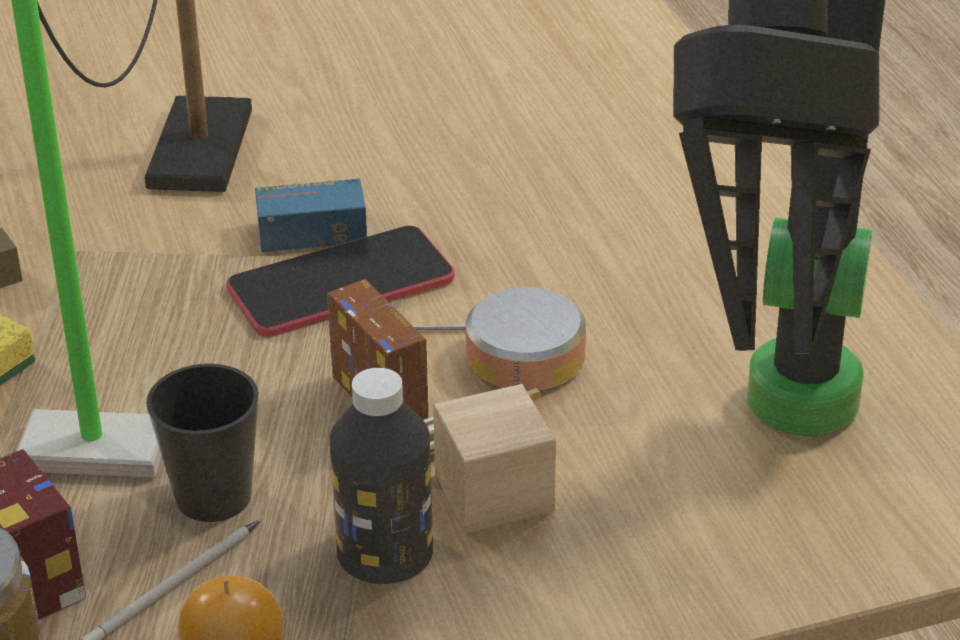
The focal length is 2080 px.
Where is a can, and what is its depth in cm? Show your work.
Pixel: (525, 338)
Opposite edges: (466, 339), (585, 339)
Size in pixels = 585 − 466 = 119 px
Real size ≈ 8.3 cm
Depth = focal length × real size / size in pixels = 2080 × 8.3 / 119 = 145.1 cm
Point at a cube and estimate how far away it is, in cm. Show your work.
Pixel: (494, 458)
Opposite edges: (480, 393), (510, 521)
Size in pixels = √((510 − 480)² + (521 − 393)²) = 131 px
Real size ≈ 8.5 cm
Depth = focal length × real size / size in pixels = 2080 × 8.5 / 131 = 135.0 cm
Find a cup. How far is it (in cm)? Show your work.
Pixel: (206, 456)
Opposite edges: (202, 364), (202, 521)
Size in pixels = 521 − 364 = 157 px
Real size ≈ 10.1 cm
Depth = focal length × real size / size in pixels = 2080 × 10.1 / 157 = 133.8 cm
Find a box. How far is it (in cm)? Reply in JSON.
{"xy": [376, 342], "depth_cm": 137.6}
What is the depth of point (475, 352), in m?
1.451
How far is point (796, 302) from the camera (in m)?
1.030
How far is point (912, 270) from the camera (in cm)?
268.2
